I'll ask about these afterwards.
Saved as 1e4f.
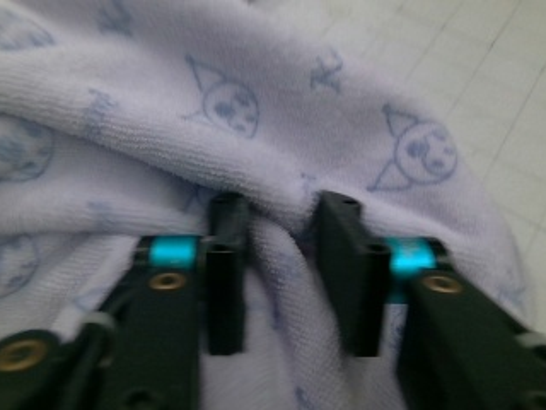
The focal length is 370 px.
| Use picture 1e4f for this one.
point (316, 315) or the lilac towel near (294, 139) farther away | the lilac towel near (294, 139) |
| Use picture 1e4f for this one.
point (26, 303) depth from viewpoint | 10.1cm |
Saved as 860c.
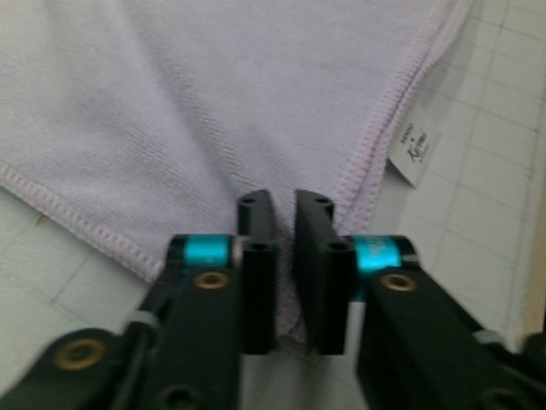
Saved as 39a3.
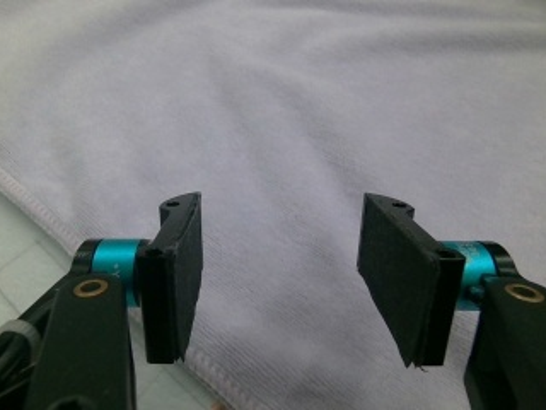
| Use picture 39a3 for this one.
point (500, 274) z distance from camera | 8.0cm |
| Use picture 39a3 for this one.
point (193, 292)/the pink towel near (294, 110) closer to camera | point (193, 292) |
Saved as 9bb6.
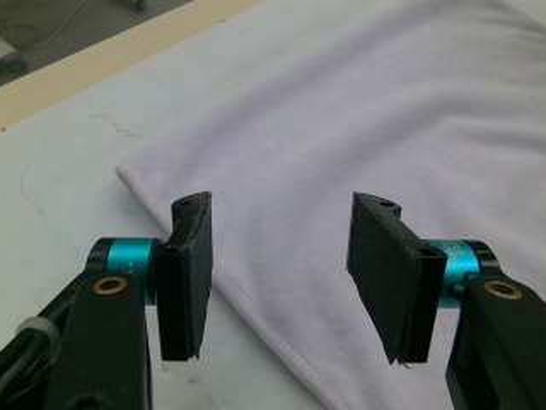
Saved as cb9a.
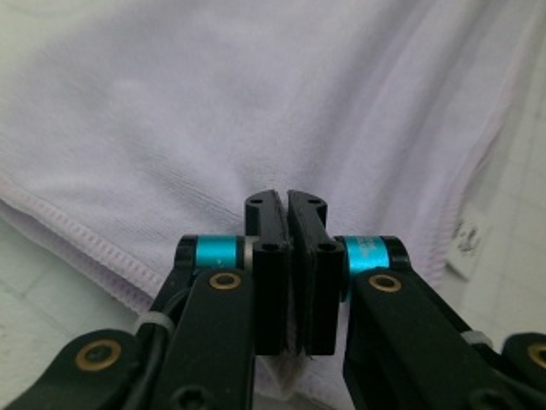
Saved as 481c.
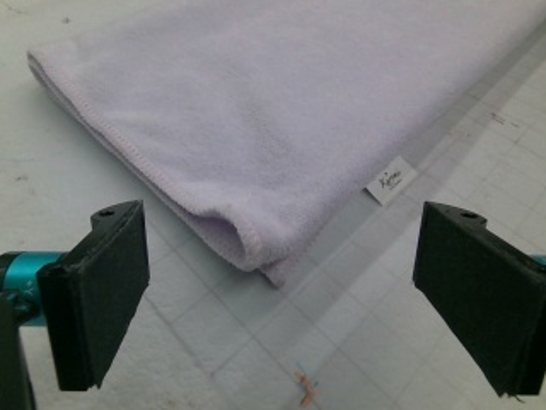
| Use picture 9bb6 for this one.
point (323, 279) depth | 19.3cm |
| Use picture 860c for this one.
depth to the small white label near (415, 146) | 14.1cm |
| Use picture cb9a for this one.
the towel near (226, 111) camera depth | 16.9cm |
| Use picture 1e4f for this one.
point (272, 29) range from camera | 12.5cm |
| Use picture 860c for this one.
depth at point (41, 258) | 10.4cm |
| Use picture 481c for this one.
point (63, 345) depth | 6.4cm |
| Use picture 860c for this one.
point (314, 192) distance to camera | 10.7cm |
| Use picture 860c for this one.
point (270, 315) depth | 7.9cm |
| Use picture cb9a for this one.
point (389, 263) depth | 8.1cm |
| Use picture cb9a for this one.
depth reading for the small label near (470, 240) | 15.0cm |
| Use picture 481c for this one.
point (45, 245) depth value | 14.3cm |
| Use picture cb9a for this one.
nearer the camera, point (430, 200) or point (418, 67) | point (430, 200) |
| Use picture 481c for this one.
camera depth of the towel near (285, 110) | 18.7cm |
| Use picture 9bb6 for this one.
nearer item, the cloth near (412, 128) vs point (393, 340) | point (393, 340) |
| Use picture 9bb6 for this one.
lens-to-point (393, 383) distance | 16.8cm |
